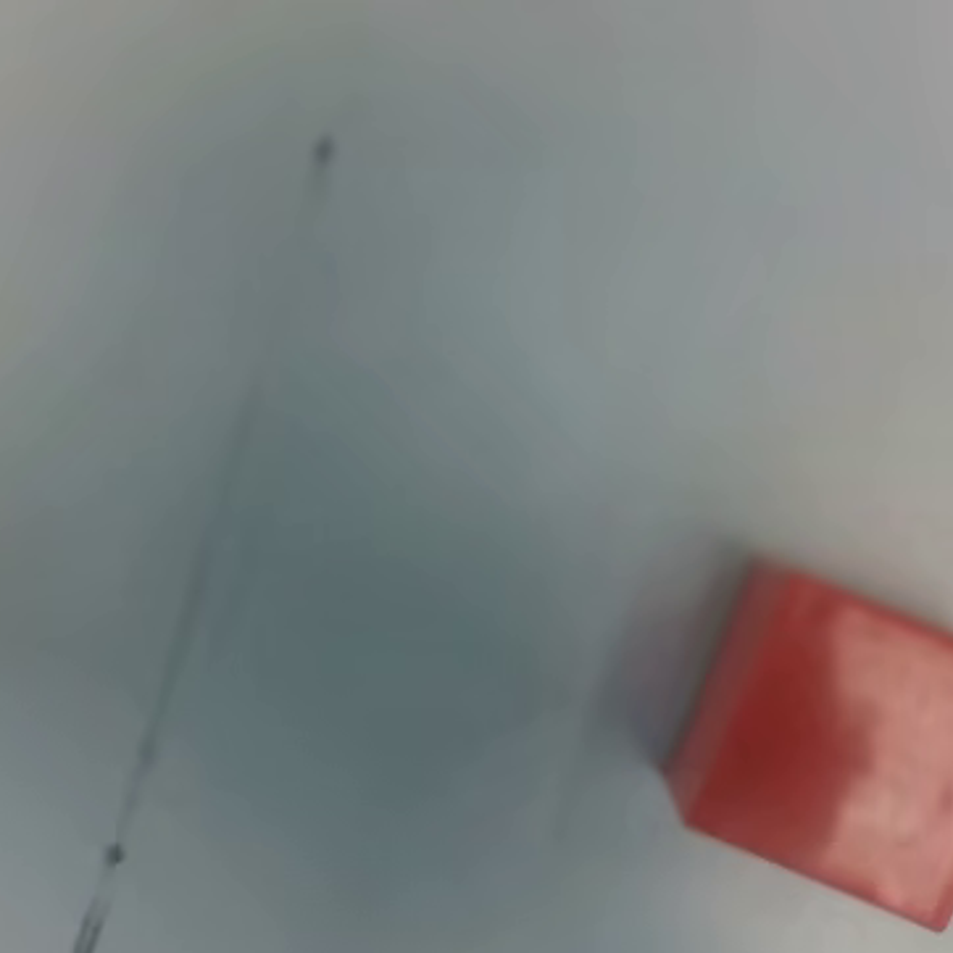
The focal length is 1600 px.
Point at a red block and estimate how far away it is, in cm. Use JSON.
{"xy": [859, 738], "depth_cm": 24.2}
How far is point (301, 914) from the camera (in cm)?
28.5
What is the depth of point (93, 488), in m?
0.28
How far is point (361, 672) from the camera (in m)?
0.28
